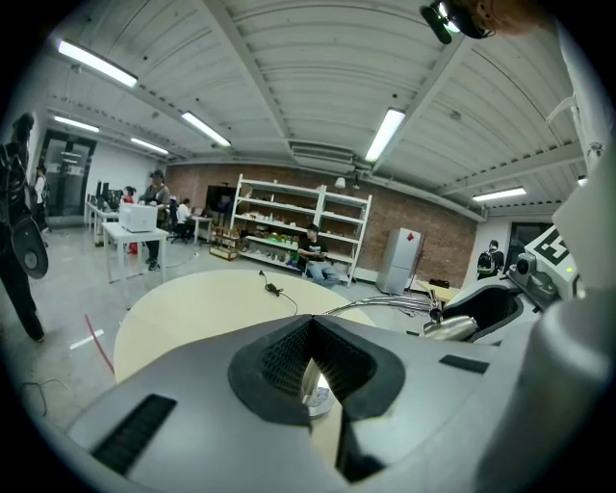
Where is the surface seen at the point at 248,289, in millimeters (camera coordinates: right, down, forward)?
(-310, 225, 689)

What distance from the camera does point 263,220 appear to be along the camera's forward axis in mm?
3118

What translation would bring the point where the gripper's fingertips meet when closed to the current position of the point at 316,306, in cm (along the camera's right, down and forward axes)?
(2.2, 24.8, 56.9)

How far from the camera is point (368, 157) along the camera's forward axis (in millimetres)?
2126

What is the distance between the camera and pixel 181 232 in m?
3.135

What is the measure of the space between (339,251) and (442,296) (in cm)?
243.0

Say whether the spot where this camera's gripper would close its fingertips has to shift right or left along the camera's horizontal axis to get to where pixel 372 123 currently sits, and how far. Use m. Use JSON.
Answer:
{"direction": "right", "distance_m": 0.936}

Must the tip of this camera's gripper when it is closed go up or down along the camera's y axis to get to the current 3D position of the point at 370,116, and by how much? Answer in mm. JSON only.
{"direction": "up", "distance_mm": 1882}

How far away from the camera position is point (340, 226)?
3.395 meters

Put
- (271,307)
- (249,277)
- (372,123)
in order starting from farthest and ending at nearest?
1. (372,123)
2. (249,277)
3. (271,307)

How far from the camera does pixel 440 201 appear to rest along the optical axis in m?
2.881

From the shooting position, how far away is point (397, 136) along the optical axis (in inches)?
62.45

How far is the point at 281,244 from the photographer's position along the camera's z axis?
310.0cm

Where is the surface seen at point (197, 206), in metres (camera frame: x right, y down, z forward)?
(-3.495, -1.204, 3.805)

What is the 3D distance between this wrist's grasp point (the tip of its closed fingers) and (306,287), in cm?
79.3

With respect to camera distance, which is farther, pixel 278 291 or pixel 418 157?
pixel 418 157

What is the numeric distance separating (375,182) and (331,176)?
1067 millimetres

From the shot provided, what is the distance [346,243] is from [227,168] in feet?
12.906

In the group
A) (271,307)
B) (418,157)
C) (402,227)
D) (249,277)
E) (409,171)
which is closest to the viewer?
(271,307)

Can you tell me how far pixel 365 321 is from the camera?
2.020 ft

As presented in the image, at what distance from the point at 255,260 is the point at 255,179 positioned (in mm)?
2139

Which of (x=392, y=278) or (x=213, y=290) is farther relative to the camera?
(x=392, y=278)

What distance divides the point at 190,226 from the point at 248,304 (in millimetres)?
4159

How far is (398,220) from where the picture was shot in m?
3.304

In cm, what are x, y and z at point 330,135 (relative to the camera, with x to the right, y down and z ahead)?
(37.7, -202.6, 229.8)

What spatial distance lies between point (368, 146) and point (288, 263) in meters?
2.876
